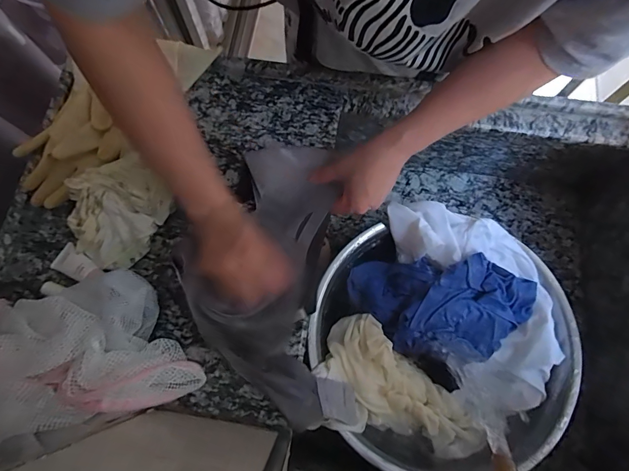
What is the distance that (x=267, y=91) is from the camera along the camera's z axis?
540mm

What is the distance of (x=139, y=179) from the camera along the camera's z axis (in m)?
0.45

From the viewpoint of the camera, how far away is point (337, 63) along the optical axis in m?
0.51

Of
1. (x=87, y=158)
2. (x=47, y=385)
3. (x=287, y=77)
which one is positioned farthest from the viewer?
(x=287, y=77)

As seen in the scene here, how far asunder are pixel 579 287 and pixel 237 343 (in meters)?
0.57

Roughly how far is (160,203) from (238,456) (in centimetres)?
30.4

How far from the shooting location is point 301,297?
1.484 ft

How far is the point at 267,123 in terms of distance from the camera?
1.728 feet

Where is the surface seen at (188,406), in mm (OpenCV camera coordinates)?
(-146, 198, 428)

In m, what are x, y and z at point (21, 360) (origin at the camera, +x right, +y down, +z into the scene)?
(-0.299, 0.127, 0.378)

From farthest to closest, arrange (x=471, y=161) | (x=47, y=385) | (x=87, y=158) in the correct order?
(x=471, y=161) → (x=87, y=158) → (x=47, y=385)

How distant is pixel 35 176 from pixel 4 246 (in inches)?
3.74

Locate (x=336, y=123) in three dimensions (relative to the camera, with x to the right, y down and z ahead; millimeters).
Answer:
(31, -160, 528)

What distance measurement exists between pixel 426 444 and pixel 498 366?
15.3 centimetres

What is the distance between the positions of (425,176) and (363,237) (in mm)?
223

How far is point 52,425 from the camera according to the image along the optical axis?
1.168 feet

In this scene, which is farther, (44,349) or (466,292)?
(466,292)

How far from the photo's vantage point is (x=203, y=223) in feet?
1.37

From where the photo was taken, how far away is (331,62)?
0.50m

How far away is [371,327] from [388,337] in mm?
29

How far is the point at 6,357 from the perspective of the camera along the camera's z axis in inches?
14.76
